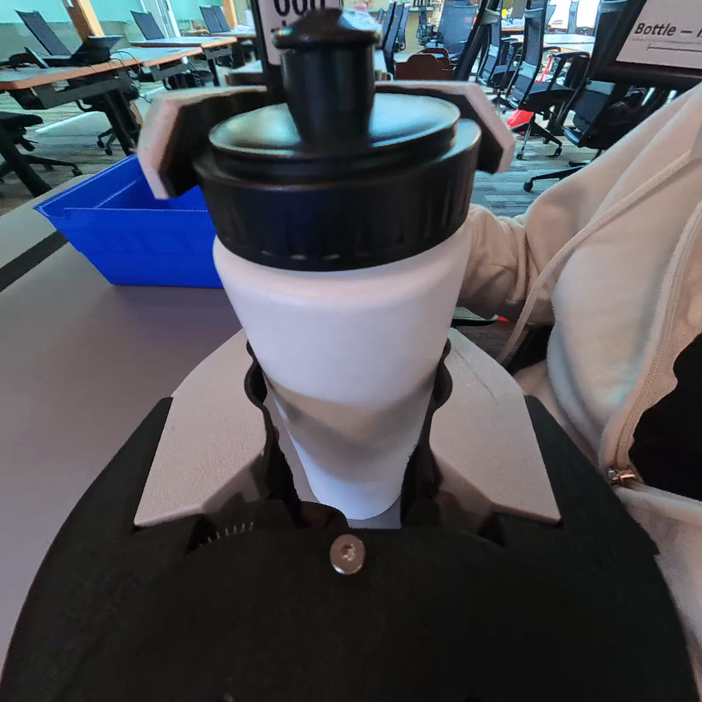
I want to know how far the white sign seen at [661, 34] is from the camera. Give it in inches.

16.8 inches

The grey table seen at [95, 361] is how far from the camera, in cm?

29.5 centimeters

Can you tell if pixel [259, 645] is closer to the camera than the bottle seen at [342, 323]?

yep

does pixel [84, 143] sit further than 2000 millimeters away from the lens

yep

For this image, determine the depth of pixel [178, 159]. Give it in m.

0.064 meters

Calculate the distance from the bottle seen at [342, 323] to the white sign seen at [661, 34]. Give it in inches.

29.0 inches

